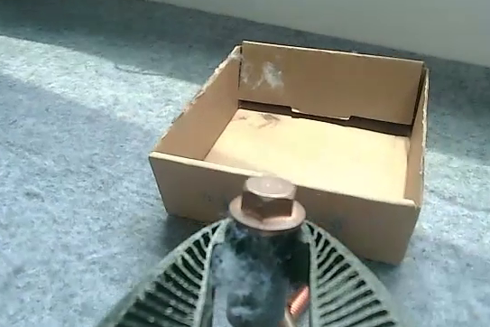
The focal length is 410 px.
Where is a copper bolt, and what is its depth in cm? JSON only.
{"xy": [268, 209], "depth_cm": 10.4}
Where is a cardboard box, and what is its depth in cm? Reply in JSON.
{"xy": [329, 121], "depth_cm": 34.0}
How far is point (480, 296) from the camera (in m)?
0.222
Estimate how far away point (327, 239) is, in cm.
11.4
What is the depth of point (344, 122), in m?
0.339
